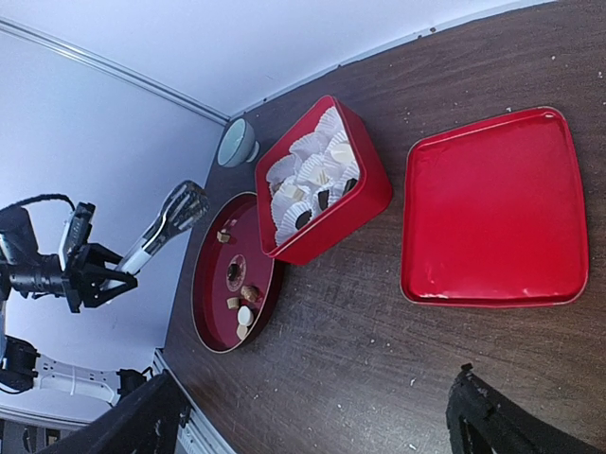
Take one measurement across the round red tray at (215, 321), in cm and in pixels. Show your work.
True size ≈ 29.6 cm
Edges: (223, 351), (254, 195)
Size in the image = √((254 - 223)² + (351 - 195)²) = 159 px
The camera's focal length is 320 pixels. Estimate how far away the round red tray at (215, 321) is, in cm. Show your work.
Distance from the camera = focal length × true size / size in the image = 320 × 29.6 / 159 = 59.6 cm
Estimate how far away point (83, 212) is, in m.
0.33
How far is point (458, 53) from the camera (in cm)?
34.6
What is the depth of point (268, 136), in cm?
66.0
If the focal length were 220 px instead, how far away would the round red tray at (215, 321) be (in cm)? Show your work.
Distance from the camera = focal length × true size / size in the image = 220 × 29.6 / 159 = 41.0 cm
